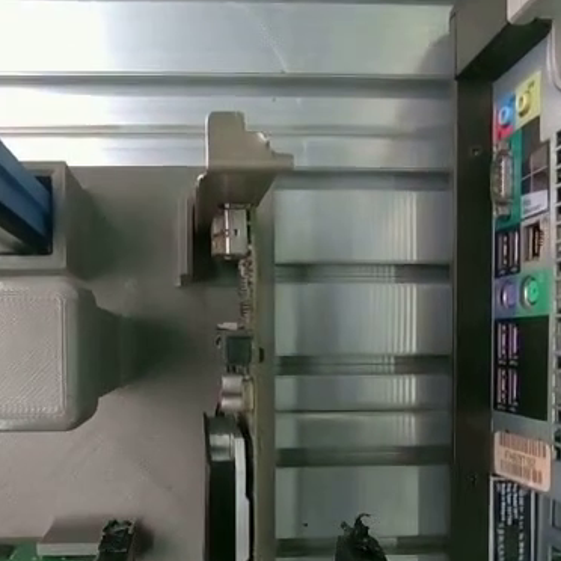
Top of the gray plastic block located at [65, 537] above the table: 32 mm
